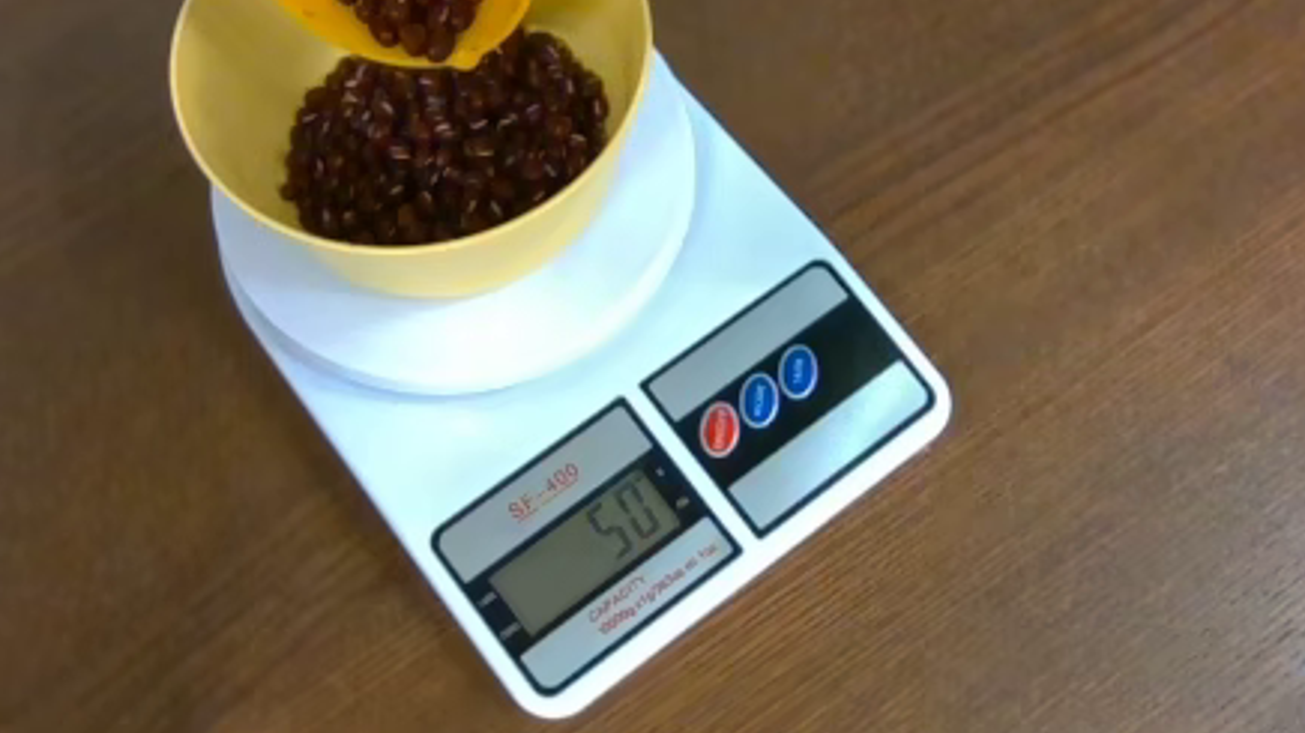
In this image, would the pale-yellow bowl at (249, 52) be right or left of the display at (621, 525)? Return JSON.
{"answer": "left"}

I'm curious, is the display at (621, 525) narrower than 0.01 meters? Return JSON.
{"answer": false}

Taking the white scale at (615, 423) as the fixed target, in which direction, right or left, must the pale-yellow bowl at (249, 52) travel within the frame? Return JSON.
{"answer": "right"}

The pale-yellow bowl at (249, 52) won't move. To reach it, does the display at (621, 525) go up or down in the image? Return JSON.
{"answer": "up"}

